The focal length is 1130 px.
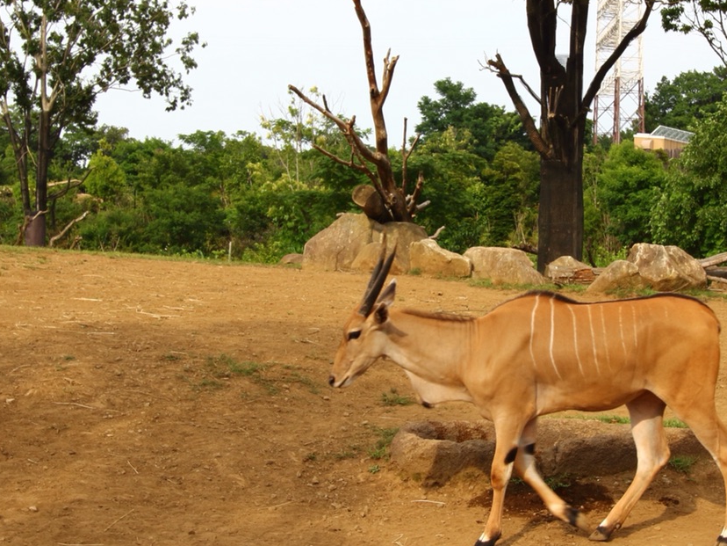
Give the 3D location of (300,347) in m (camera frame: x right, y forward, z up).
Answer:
(-0.63, 11.69, -0.77)

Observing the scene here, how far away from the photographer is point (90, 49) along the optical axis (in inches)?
1185

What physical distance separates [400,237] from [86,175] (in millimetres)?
16830

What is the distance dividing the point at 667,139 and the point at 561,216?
111 ft

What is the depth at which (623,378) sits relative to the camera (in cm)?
679

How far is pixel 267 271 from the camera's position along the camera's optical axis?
1803cm

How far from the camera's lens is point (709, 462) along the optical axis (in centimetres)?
789

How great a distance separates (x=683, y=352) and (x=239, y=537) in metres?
2.98

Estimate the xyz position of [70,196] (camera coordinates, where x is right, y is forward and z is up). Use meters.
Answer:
(-8.38, 33.91, 2.20)

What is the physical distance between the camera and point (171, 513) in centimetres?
753

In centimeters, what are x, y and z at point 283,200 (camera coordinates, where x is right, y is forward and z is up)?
(-171, 2492, 158)

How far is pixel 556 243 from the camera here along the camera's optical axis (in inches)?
828

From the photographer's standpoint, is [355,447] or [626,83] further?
[626,83]

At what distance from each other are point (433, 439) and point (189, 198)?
20377 mm

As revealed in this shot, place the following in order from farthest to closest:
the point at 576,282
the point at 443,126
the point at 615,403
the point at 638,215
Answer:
the point at 443,126 > the point at 638,215 > the point at 576,282 > the point at 615,403

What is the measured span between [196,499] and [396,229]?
1215cm

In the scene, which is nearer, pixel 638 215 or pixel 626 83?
pixel 638 215

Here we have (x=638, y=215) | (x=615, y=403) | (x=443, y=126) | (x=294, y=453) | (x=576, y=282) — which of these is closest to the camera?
(x=615, y=403)

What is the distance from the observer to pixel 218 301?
14.0m

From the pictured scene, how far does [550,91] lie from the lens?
2094 centimetres

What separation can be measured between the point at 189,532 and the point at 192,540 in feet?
0.48

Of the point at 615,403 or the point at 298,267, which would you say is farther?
the point at 298,267

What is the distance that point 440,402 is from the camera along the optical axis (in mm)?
7387
